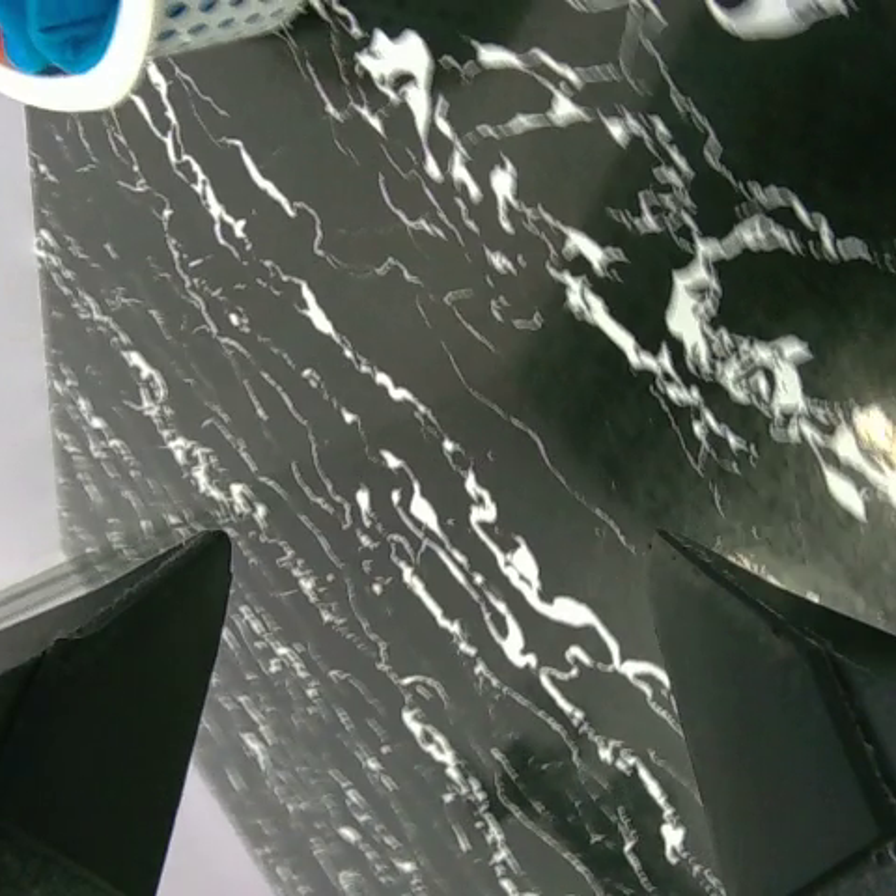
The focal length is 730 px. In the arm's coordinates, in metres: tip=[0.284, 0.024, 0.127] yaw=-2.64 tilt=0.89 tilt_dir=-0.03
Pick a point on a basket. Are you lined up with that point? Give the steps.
Basket: at (152, 28)
Going straight down, the gripper lands at: (720, 400)
Error right in the picture ~ -0.151 m
Error up in the picture ~ 0.103 m
Picture right, in the arm's axes = (cos(yaw), sin(yaw)) = (cos(-2.64), sin(-2.64)) = (-0.877, -0.481)
Picture up, in the arm's axes = (-sin(yaw), cos(yaw)) = (0.481, -0.877)
Move = error right * picture right + error up * picture up = -0.151 * (-0.877, -0.481) + 0.103 * (0.481, -0.877) = (0.182, -0.018) m
Goal = tip + move = (0.284, 0.024) + (0.182, -0.018) = (0.466, 0.006) m
Distance to move = sqrt(0.182**2 + (-0.018)**2) = 0.183 m
Lined up (within 0.02 m)? 0.183 >= 0.02, so no
